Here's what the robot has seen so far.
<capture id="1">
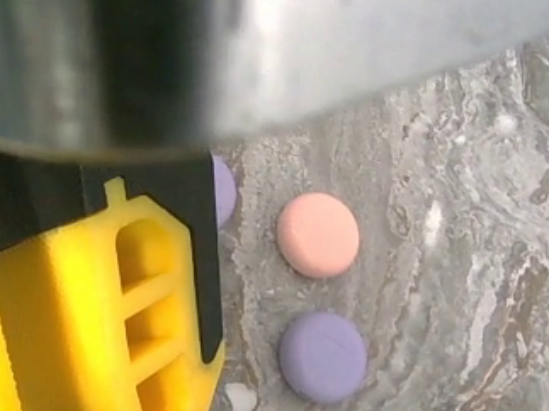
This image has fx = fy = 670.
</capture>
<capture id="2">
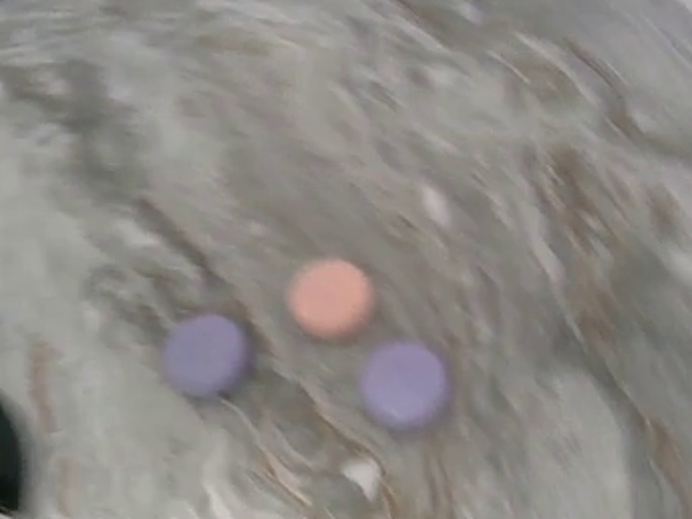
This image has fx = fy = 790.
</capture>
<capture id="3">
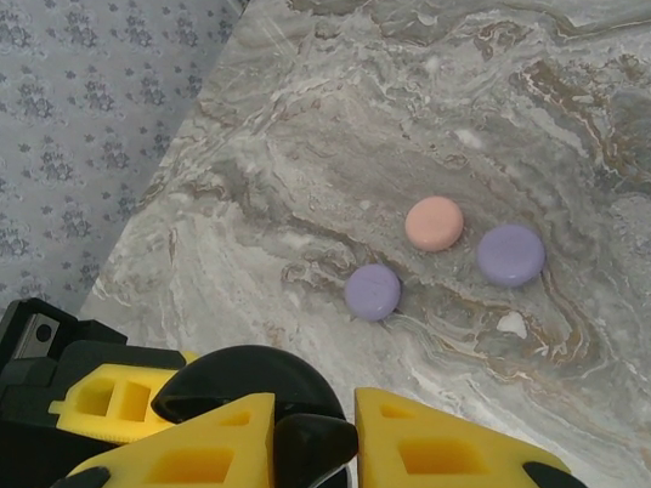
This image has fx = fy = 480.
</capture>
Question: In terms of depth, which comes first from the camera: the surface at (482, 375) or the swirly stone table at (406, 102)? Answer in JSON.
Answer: {"answer": "surface at (482, 375)"}

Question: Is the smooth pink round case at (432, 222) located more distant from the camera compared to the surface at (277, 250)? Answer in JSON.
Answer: {"answer": false}

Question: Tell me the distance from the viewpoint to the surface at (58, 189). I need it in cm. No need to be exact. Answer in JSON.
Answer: {"answer_cm": 64}

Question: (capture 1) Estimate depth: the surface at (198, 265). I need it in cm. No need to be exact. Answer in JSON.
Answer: {"answer_cm": 11}

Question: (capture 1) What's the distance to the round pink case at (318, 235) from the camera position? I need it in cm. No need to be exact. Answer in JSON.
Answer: {"answer_cm": 38}

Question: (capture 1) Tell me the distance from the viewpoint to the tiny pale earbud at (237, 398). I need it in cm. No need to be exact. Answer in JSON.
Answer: {"answer_cm": 34}

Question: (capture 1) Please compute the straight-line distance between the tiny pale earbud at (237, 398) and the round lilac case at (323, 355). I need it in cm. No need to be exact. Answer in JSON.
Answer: {"answer_cm": 5}

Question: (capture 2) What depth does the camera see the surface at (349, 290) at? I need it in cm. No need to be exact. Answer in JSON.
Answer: {"answer_cm": 45}

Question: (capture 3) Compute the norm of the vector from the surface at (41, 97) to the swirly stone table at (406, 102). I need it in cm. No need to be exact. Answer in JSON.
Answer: {"answer_cm": 47}

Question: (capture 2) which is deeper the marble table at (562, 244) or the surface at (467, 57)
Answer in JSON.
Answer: {"answer": "surface at (467, 57)"}

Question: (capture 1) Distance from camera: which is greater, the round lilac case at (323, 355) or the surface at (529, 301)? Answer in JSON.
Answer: {"answer": "surface at (529, 301)"}

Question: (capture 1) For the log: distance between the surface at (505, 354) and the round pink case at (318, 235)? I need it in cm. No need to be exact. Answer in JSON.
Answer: {"answer_cm": 16}

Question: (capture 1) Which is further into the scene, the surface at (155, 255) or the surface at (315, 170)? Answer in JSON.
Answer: {"answer": "surface at (315, 170)"}

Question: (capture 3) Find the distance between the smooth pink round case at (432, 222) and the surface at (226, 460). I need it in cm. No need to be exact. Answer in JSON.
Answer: {"answer_cm": 35}

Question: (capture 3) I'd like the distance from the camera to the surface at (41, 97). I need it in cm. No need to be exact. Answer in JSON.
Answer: {"answer_cm": 60}

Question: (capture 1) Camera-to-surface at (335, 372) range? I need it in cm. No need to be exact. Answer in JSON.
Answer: {"answer_cm": 35}

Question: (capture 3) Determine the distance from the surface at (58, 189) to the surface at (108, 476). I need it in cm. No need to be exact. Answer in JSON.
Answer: {"answer_cm": 68}

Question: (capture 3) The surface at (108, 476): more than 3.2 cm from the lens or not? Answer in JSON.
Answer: {"answer": true}

